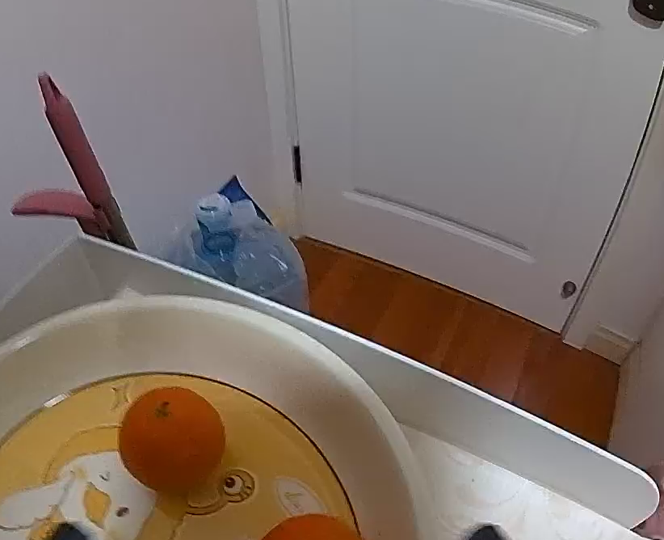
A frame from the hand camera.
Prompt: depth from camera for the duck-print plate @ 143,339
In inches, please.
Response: The camera is 7.3 in from the duck-print plate @ 143,339.

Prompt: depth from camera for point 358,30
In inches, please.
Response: The camera is 37.4 in from point 358,30.

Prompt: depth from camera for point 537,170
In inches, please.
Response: The camera is 37.8 in from point 537,170.

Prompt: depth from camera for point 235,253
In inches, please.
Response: The camera is 30.4 in from point 235,253.

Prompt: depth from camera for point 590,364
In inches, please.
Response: The camera is 44.3 in from point 590,364.

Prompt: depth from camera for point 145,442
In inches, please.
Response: The camera is 5.6 in from point 145,442.

